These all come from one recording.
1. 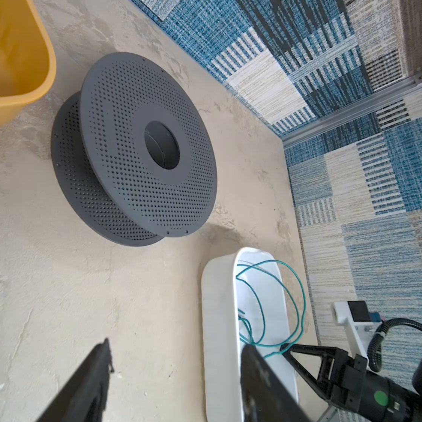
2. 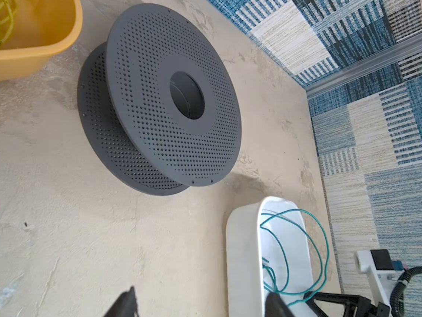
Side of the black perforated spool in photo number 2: left.
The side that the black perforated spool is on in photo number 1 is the left.
